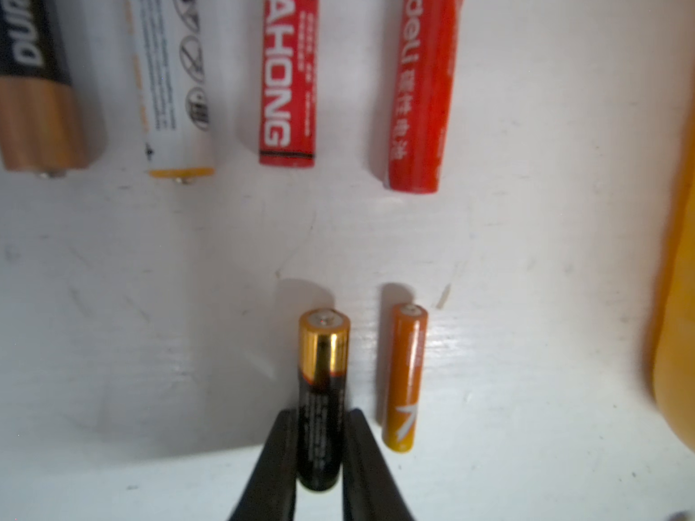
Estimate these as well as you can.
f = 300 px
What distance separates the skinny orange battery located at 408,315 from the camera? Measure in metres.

0.084 metres

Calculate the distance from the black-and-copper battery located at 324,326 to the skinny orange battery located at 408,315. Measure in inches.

0.9 inches

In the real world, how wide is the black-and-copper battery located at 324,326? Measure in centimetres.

1.2 centimetres

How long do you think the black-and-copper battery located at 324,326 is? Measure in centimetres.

4.8 centimetres

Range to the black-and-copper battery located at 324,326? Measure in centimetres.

7.8 centimetres

